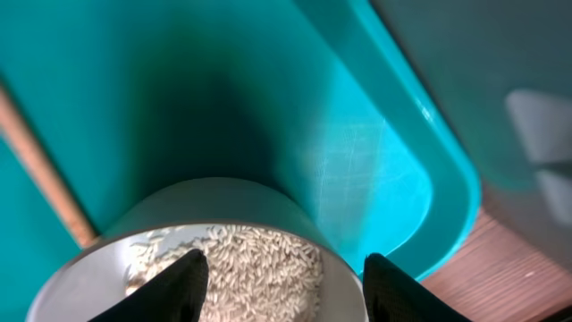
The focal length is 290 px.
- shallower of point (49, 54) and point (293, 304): point (49, 54)
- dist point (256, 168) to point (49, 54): 3 in
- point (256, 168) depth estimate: 5 in
